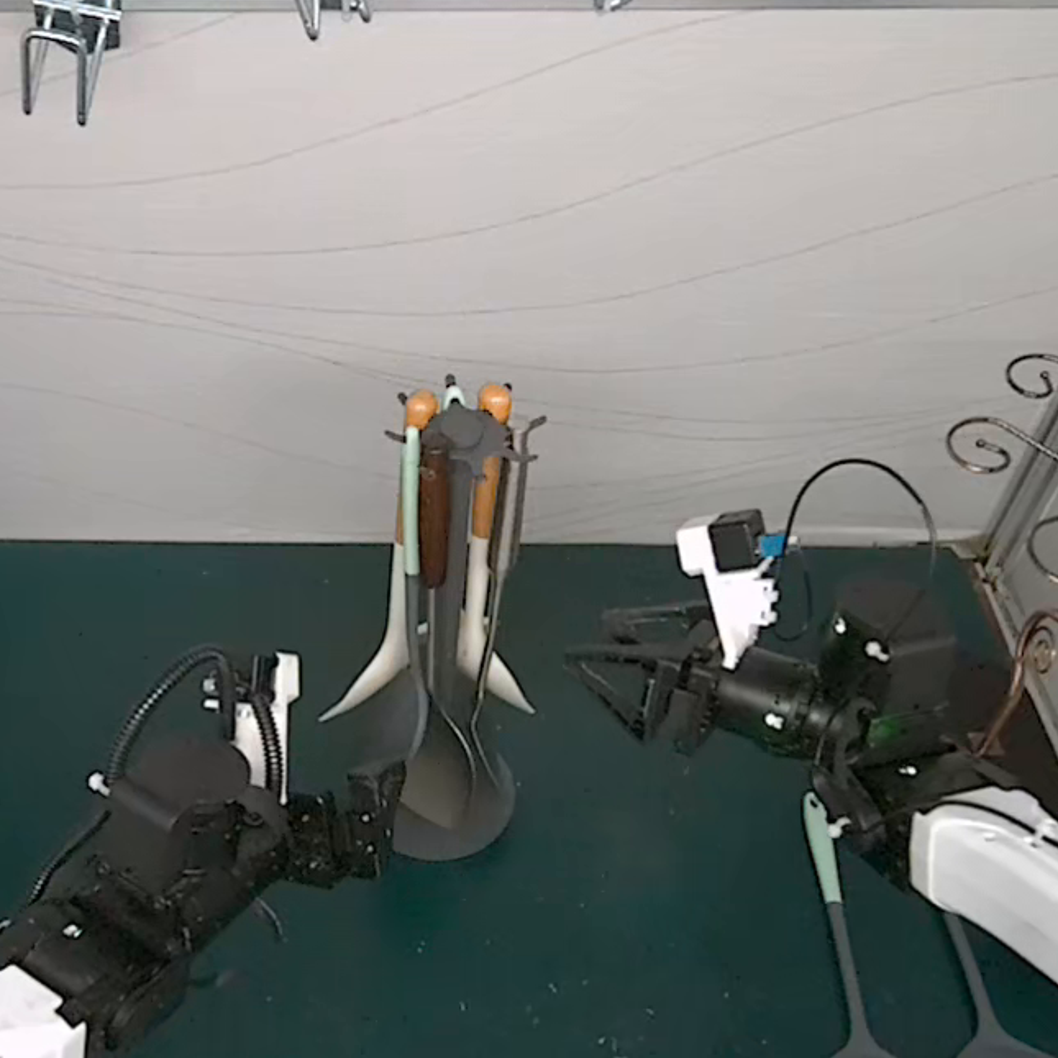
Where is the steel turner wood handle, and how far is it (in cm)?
(448, 438), 73.7 cm
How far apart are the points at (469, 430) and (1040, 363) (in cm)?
46.7
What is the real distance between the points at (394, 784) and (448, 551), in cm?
16.0
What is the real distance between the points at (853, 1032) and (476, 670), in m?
0.394
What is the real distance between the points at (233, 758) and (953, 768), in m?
0.399
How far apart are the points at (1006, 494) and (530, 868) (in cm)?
63.9
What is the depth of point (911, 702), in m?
0.672
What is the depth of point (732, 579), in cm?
73.3
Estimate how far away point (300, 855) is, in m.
0.718
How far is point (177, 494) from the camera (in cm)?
121.5
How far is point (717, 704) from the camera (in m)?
0.751
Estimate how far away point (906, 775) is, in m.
0.671
